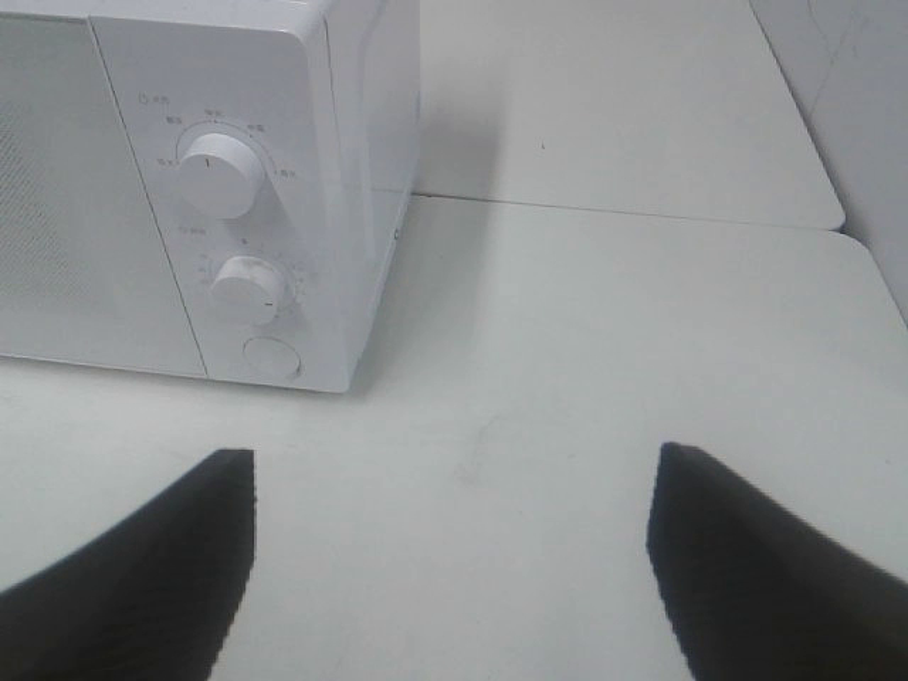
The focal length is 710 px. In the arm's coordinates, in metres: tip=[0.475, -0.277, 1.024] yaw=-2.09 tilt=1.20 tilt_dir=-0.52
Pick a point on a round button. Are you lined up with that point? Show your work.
Round button: pixel (271, 356)
Going straight down, the gripper lands: below the picture
Error right in the picture ≈ -0.100 m
Error up in the picture ≈ 0.234 m
Picture right, in the arm's axes = (cos(yaw), sin(yaw)) = (cos(-2.09), sin(-2.09)) = (-0.496, -0.868)
Picture up, in the arm's axes = (-sin(yaw), cos(yaw)) = (0.868, -0.496)
Move = error right · picture right + error up · picture up = -0.100 · (-0.496, -0.868) + 0.234 · (0.868, -0.496) = (0.253, -0.029) m
Goal = tip + move = (0.475, -0.277) + (0.253, -0.029) = (0.728, -0.306) m
Length of the move = √(0.253² + (-0.029)²) = 0.255 m
Lined up (within 0.02 m)? 0.255 ≥ 0.02, so no
